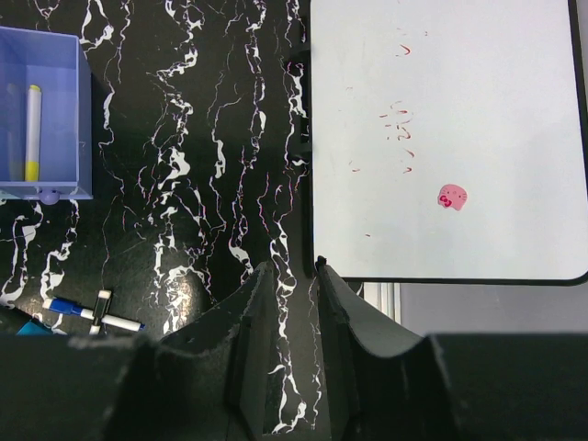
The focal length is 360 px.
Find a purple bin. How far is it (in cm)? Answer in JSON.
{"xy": [46, 110], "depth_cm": 43.0}
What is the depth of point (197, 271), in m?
0.460
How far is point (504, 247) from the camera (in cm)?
33.9
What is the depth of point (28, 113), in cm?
41.3
